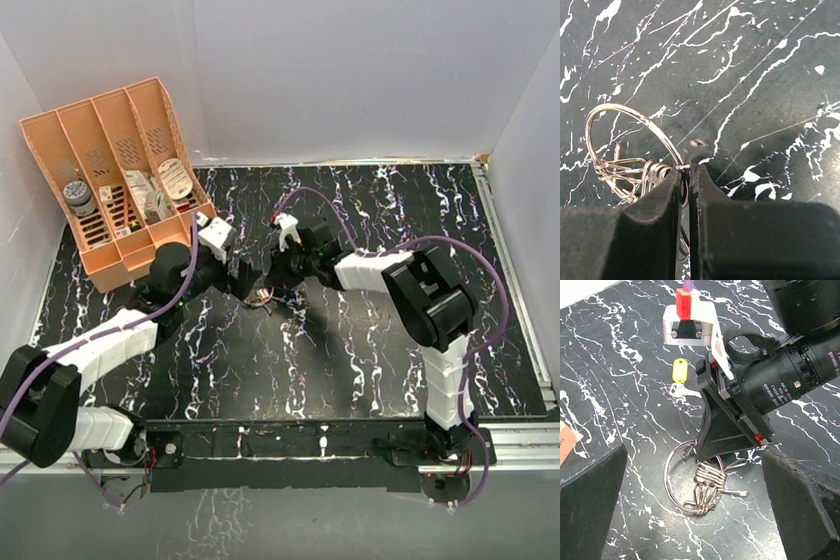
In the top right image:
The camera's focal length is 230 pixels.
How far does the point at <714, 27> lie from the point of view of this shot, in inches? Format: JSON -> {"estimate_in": 6}
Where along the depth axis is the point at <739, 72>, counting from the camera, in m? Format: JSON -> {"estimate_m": 0.15}
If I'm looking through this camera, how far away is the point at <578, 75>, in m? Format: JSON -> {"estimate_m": 0.20}
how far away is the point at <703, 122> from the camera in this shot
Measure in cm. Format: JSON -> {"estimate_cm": 16}
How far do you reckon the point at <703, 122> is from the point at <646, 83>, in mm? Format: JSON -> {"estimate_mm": 56}
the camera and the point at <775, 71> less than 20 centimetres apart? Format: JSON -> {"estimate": true}
